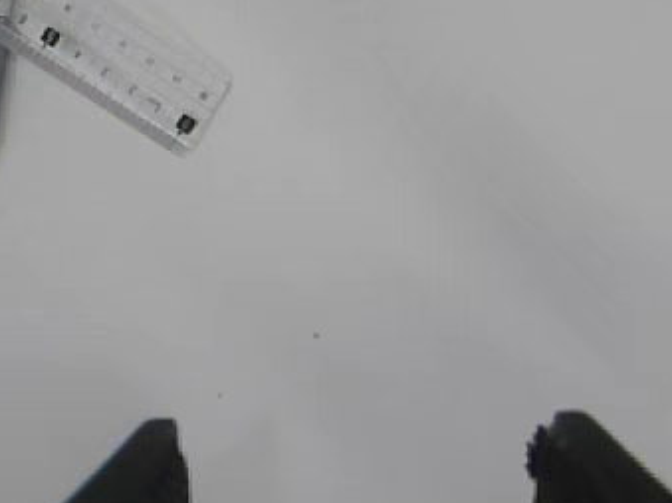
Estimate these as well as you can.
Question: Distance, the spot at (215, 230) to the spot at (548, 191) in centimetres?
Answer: 10.7 centimeters

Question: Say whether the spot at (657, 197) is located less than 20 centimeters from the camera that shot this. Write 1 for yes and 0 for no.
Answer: 0

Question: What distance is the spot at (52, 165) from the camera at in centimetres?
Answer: 32.3 centimeters

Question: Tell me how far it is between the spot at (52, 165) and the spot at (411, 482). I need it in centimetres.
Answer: 15.6 centimeters

